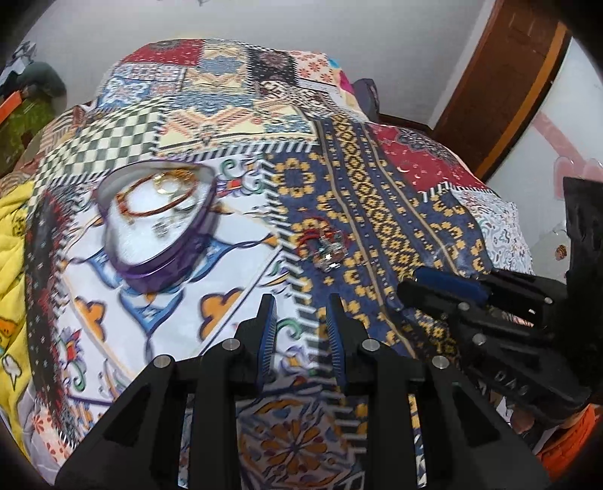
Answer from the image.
The camera sees the spot at (x=436, y=325) at a depth of sixteen centimetres.
The z-distance from the camera to the spot at (x=163, y=175) is sixteen centimetres.
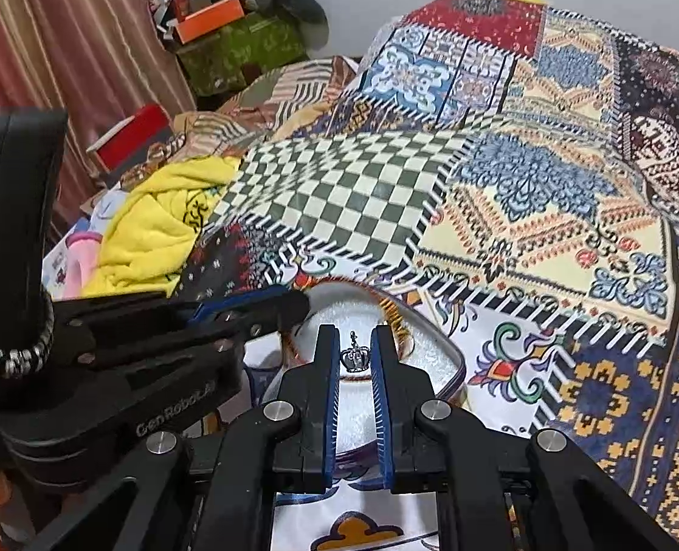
The camera sees the spot at (x=642, y=184) at a depth of twenty-seven centimetres.
The z-distance from the camera to the spot at (x=593, y=389) is sixteen centimetres.
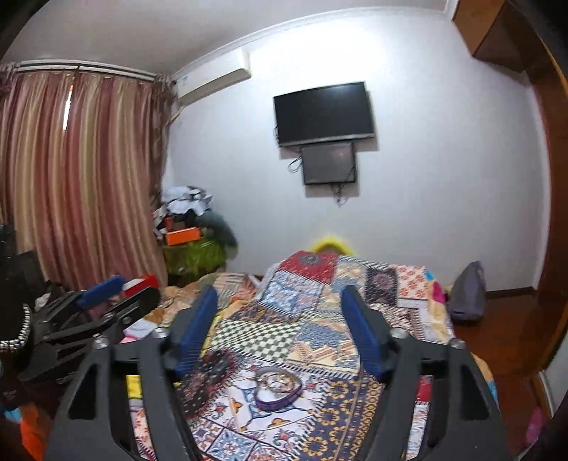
The camera sees the spot at (x=308, y=240) at a depth of one hundred seventy-seven centimetres.
The z-distance from the camera to the spot at (x=395, y=181) is one hundred thirty-seven centimetres.
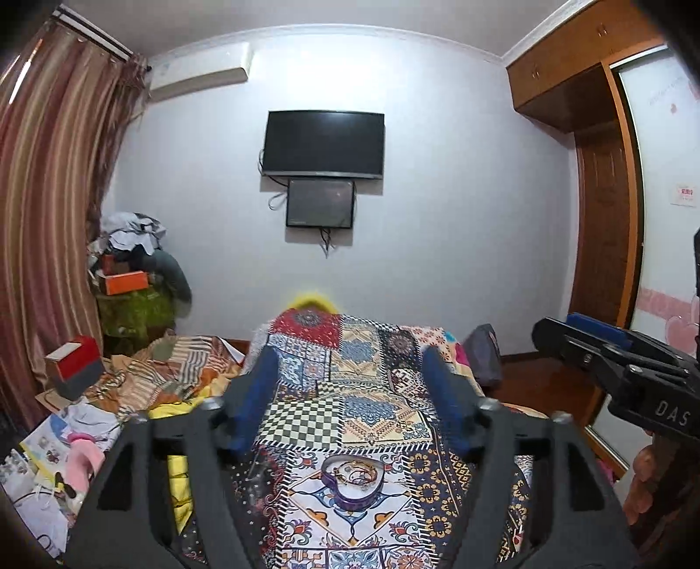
The camera sees the spot at (x=155, y=247) at a depth of one hundred thirty-seven centimetres.
The z-distance from the camera to the spot at (x=204, y=201) is one hundred fifty-four centimetres.
